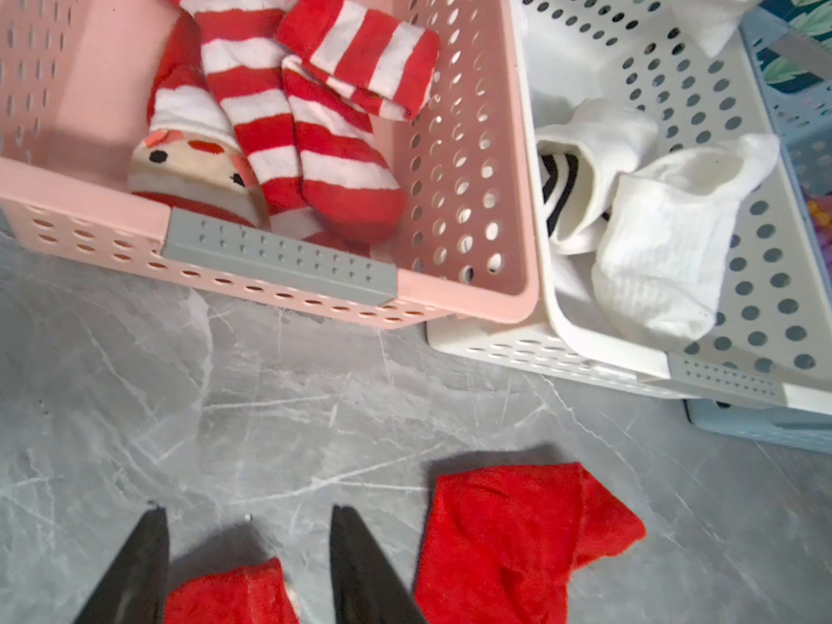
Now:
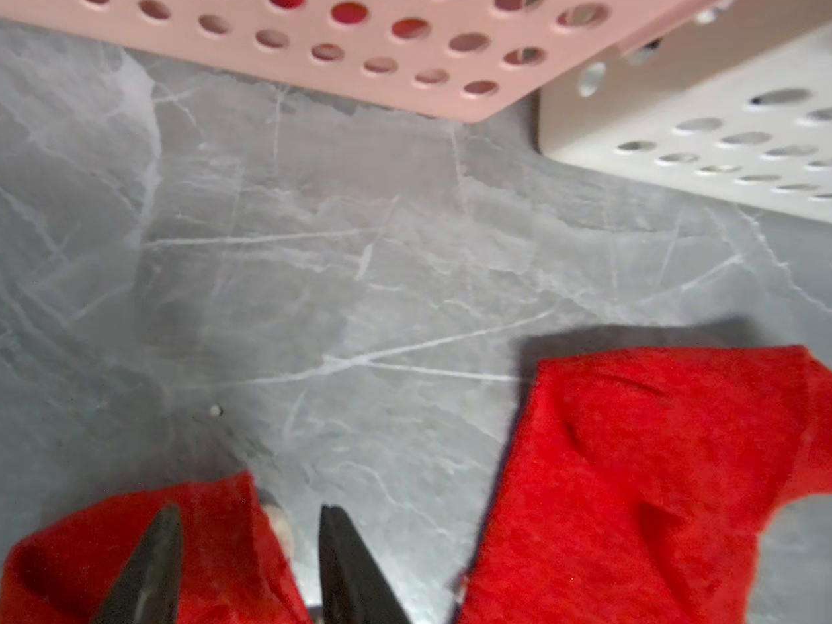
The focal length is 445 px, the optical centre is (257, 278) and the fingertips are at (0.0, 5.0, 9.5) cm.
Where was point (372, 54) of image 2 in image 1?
[337, 304]
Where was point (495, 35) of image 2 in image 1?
[398, 307]
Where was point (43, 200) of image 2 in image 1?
[143, 382]
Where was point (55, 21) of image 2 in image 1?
[157, 276]
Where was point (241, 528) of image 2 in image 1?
[275, 596]
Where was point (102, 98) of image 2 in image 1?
[179, 316]
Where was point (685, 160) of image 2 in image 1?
[504, 356]
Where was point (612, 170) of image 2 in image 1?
[469, 356]
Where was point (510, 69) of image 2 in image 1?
[408, 315]
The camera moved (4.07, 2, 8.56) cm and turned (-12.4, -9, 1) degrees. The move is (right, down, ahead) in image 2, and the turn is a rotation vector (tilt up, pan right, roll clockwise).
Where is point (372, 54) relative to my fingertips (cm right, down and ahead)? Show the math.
Same point in image 1: (337, 304)
Lens distortion: small, but non-square pixels can throw off triangulation
Estimated depth ≈ 11.3 cm
Right of the camera ≈ 2.9 cm
Down from the camera ≈ -5.3 cm
Offset = (right, down, depth) - fingertips = (2.9, -5.3, 11.3) - (0.0, 5.0, 9.5) = (2.9, -10.3, 1.8) cm
Would closing now pinch that exact spot? no
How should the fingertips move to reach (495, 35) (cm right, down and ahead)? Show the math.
Same point in image 1: (398, 307)
Lens distortion: small, but non-square pixels can throw off triangulation
Estimated depth ≈ 10.1 cm
Right of the camera ≈ 5.4 cm
Down from the camera ≈ -5.2 cm
Offset = (right, down, depth) - fingertips = (5.4, -5.2, 10.1) - (0.0, 5.0, 9.5) = (5.4, -10.2, 0.6) cm
Would closing now pinch that exact spot? no
